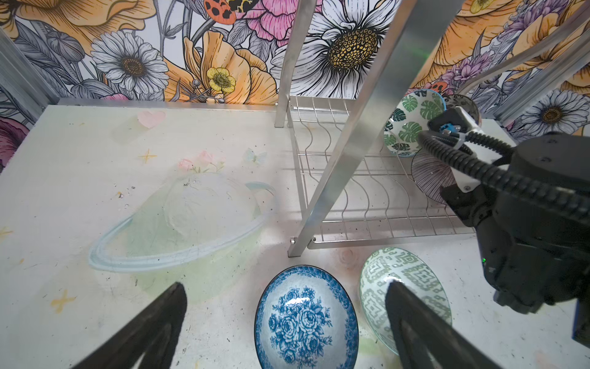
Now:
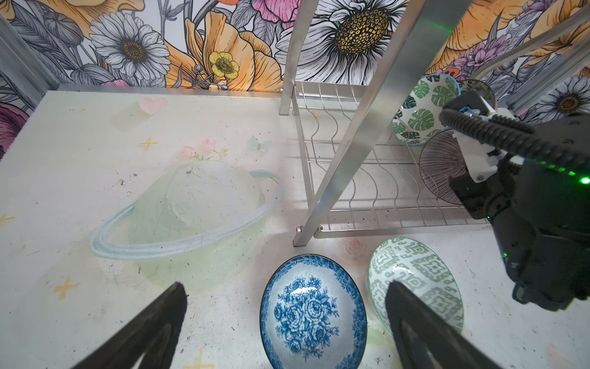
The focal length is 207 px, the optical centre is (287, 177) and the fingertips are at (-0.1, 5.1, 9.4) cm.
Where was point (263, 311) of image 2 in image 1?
[258, 322]
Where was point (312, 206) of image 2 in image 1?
[306, 217]
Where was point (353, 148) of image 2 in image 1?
[343, 160]
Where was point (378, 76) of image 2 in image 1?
[363, 95]
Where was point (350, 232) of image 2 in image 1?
[342, 242]
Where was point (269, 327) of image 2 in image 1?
[264, 338]
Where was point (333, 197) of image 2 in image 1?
[325, 208]
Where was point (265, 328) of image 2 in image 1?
[259, 339]
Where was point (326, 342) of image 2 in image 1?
[319, 352]
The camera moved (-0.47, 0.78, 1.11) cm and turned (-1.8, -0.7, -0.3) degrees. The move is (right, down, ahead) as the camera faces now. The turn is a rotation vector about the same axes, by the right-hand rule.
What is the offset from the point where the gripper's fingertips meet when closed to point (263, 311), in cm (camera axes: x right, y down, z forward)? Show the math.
In image 1: (258, 322)
Lens distortion: small
With the camera's turn undone = (258, 322) rotated by (1.8, 0.7, 0.3) degrees = (260, 312)
Shift in x = 260 − 263 = -3 px, too small to triangulate
Estimated depth ≈ 22.1 cm
Right of the camera ≈ -2.6 cm
Down from the camera ≈ 13.4 cm
Offset = (right, down, depth) − fingertips = (-2.6, 13.4, 22.1) − (-0.1, 5.1, 9.4) = (-2.5, 8.3, 12.7) cm
Between the fingers? no
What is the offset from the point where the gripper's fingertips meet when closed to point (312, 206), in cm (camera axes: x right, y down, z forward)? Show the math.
In image 1: (306, 217)
Lens distortion: small
With the camera's turn undone = (306, 217) rotated by (1.8, 0.7, 0.3) degrees = (308, 210)
Shift in x = 308 − 312 = -4 px, too small to triangulate
Estimated depth ≈ 21.7 cm
Right of the camera ≈ 2.7 cm
Down from the camera ≈ 2.8 cm
Offset = (right, down, depth) − fingertips = (2.7, 2.8, 21.7) − (-0.1, 5.1, 9.4) = (2.8, -2.3, 12.3) cm
Between the fingers? no
